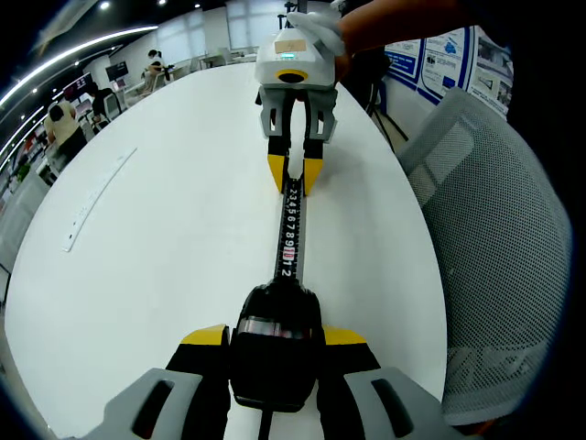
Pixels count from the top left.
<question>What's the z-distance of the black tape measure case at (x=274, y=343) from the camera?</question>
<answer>Close to 8.2 cm.</answer>
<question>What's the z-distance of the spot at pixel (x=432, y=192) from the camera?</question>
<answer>Close to 23.6 cm.</answer>
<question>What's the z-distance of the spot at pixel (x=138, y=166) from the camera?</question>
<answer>Close to 30.3 cm.</answer>
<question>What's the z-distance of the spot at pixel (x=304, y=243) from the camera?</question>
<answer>Close to 20.1 cm.</answer>
